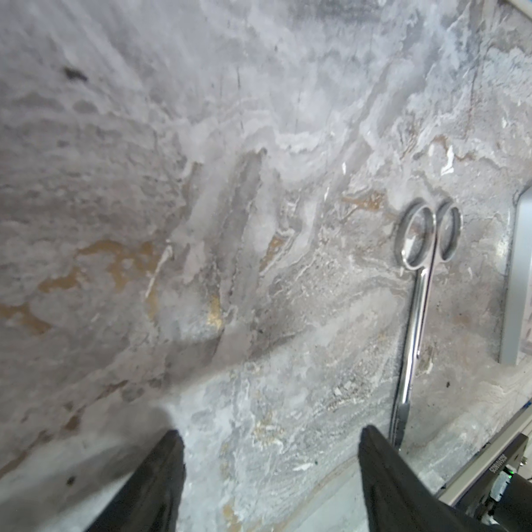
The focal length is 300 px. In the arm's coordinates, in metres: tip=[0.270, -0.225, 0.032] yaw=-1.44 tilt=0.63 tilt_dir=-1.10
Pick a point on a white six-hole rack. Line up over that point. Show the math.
White six-hole rack: pixel (517, 276)
Going straight down, the gripper lands at: (234, 406)
Offset right in the picture ≈ 0.251 m
Offset up in the picture ≈ 0.009 m
Picture right, in the arm's axes = (cos(yaw), sin(yaw)) = (cos(-1.44), sin(-1.44)) = (0.130, -0.991)
Picture up, in the arm's axes = (-sin(yaw), cos(yaw)) = (0.991, 0.130)
Move = offset right × picture right + offset up × picture up = 0.251 × (0.130, -0.991) + 0.009 × (0.991, 0.130) = (0.042, -0.248) m
Target = tip + move = (0.270, -0.225) + (0.042, -0.248) = (0.312, -0.473) m
Length of the move = √(0.042² + (-0.248)²) = 0.252 m
Lined up already (within 0.02 m)? 0.252 ≥ 0.02, so no
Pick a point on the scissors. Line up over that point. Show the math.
Scissors: pixel (416, 322)
Going straight down, the gripper lands at: (234, 406)
Offset right in the picture ≈ 0.117 m
Offset up in the picture ≈ 0.003 m
Picture right, in the arm's axes = (cos(yaw), sin(yaw)) = (cos(-1.44), sin(-1.44)) = (0.130, -0.991)
Picture up, in the arm's axes = (-sin(yaw), cos(yaw)) = (0.991, 0.130)
Move = offset right × picture right + offset up × picture up = 0.117 × (0.130, -0.991) + 0.003 × (0.991, 0.130) = (0.018, -0.116) m
Target = tip + move = (0.270, -0.225) + (0.018, -0.116) = (0.288, -0.341) m
Length of the move = √(0.018² + (-0.116)²) = 0.117 m
Lined up already (within 0.02 m)? 0.117 ≥ 0.02, so no
